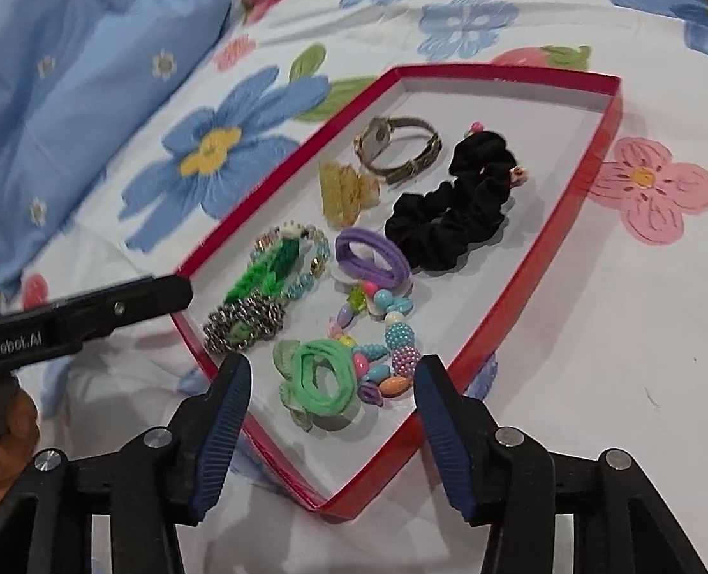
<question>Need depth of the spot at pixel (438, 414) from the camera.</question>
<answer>About 0.098 m.</answer>
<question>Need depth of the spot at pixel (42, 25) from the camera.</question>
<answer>About 0.458 m.</answer>
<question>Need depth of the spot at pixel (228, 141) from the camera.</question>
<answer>About 0.392 m.</answer>
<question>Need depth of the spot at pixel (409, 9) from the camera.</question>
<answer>About 0.353 m.</answer>
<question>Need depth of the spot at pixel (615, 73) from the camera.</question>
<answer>About 0.205 m.</answer>
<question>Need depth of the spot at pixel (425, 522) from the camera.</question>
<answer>About 0.129 m.</answer>
